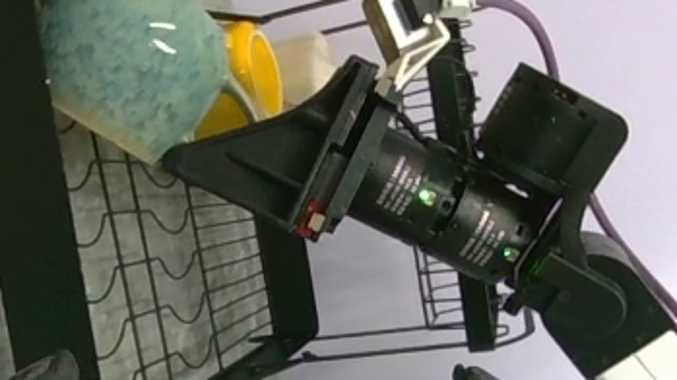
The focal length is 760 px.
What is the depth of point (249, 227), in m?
0.748
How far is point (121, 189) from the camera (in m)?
0.522
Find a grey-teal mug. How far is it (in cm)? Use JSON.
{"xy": [136, 70], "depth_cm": 38.0}
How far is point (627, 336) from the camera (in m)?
0.416
